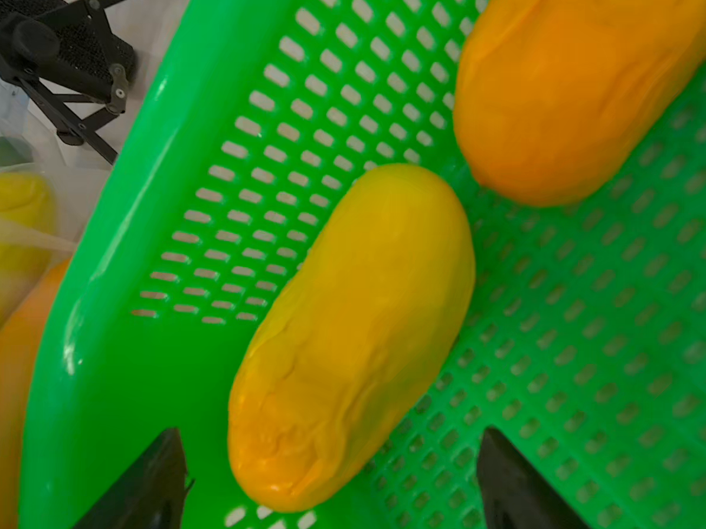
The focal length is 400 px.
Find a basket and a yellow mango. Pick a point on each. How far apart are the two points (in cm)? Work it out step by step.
Basket: at (687, 347), depth ≈ 10.9 cm
Yellow mango: at (357, 332), depth ≈ 11.1 cm
Gap across the image ≈ 9.2 cm
Depth gap = 11.1 − 10.9 = 0.2 cm
Total distance = √(gap across the image² + depth gap²) = √(9.2² + 0.2²) = 9.2 cm
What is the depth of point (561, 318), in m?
0.127
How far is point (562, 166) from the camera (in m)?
0.101
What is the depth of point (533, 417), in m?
0.128
